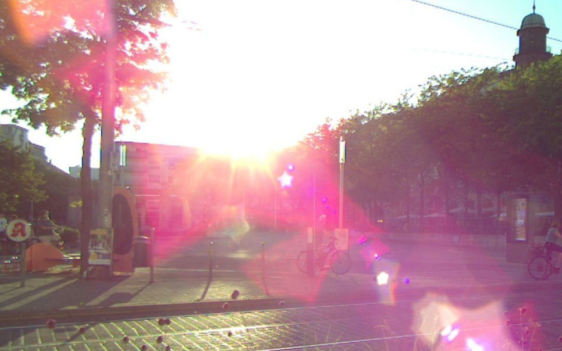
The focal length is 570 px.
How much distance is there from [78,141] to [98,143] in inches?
91.2

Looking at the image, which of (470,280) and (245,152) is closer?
(470,280)

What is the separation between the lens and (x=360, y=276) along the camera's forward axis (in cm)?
1533

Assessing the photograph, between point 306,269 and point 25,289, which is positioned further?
point 306,269

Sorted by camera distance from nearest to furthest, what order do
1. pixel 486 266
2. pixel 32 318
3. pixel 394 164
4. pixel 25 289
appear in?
pixel 32 318 → pixel 25 289 → pixel 486 266 → pixel 394 164

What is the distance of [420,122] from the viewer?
3858 cm

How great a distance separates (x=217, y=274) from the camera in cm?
1530

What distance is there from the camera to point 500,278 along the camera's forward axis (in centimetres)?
1518

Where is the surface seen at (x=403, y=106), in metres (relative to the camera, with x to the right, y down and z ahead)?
(10.51, -5.64, 48.46)

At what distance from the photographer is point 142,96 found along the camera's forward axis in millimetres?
15724

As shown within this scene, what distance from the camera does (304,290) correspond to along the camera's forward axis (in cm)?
1123

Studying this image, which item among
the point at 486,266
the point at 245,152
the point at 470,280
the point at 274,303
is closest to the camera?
the point at 274,303

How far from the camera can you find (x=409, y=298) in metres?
11.0

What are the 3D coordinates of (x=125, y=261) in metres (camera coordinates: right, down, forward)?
(-4.29, 2.32, 16.45)

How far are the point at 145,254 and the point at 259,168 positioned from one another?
65.6m

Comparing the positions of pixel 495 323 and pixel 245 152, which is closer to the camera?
pixel 495 323

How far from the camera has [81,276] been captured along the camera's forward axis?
574 inches

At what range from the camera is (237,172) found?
74.8m

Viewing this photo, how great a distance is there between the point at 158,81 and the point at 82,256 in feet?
16.7

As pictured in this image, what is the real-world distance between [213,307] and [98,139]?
659 centimetres

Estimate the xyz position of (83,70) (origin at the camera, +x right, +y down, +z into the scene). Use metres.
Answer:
(-4.94, -2.53, 15.41)

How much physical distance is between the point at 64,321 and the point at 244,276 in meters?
6.60

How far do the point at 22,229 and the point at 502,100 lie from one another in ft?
100
